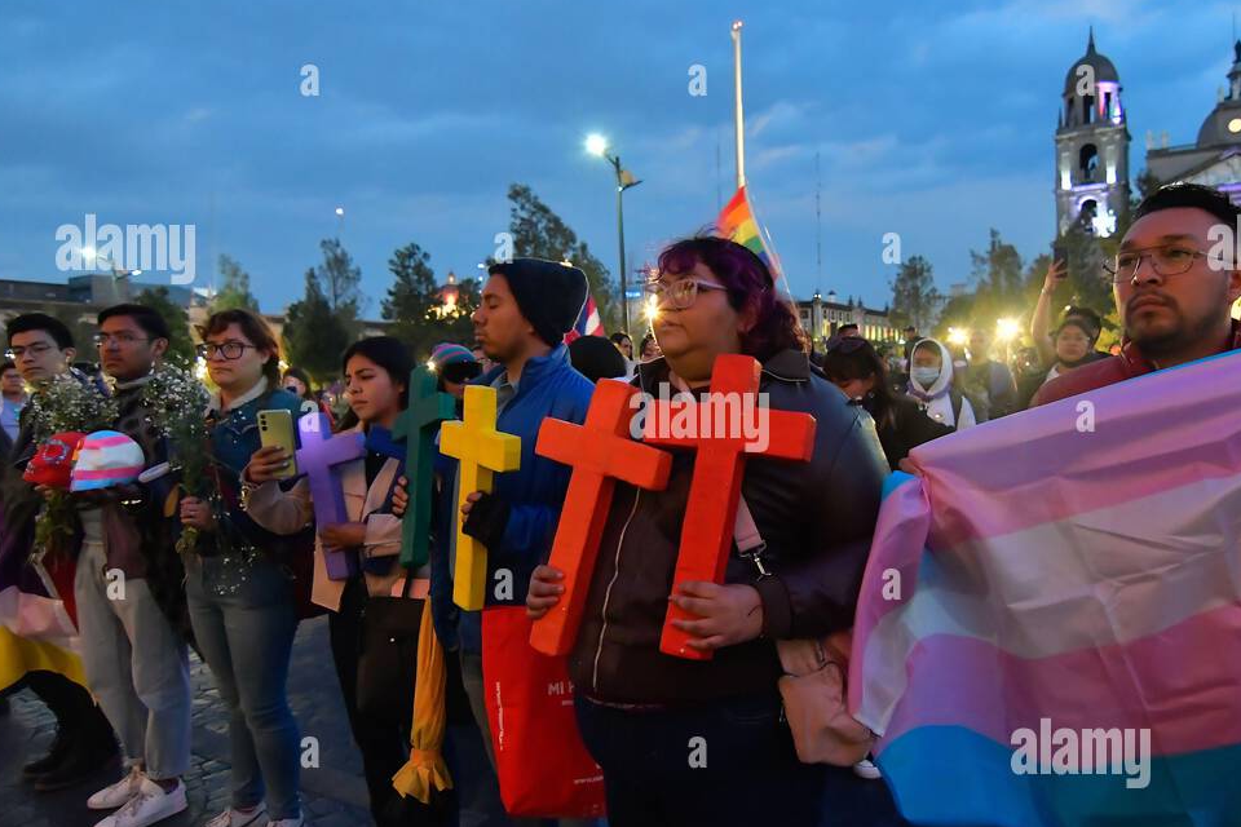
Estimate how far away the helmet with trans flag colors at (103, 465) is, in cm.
355.5
